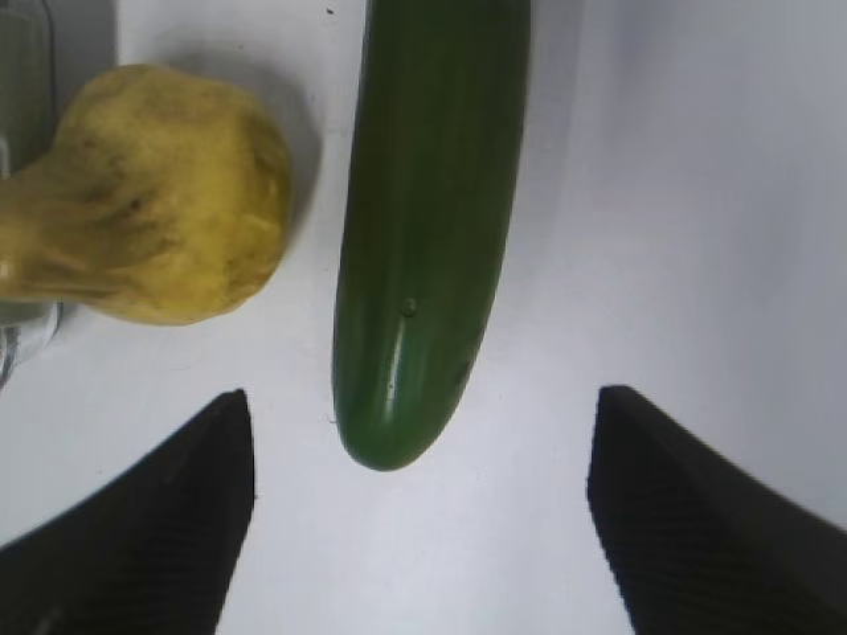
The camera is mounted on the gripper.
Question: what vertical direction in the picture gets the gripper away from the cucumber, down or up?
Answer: down

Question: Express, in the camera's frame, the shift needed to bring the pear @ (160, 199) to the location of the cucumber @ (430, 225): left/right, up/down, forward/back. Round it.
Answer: right by 0.07 metres, down by 0.00 metres, forward by 0.02 metres

